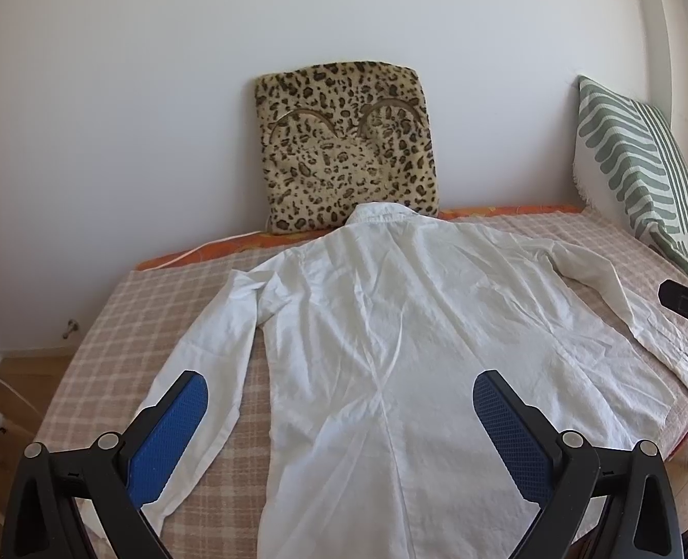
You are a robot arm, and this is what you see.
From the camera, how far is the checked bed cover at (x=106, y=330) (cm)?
roughly 43.2 centimeters
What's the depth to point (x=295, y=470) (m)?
roughly 0.227 meters
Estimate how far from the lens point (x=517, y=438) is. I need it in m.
roughly 0.073 meters
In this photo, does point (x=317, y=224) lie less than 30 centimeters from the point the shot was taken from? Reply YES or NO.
NO
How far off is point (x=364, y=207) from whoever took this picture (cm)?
roughly 60.5 centimeters
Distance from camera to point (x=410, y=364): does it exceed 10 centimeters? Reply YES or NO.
YES
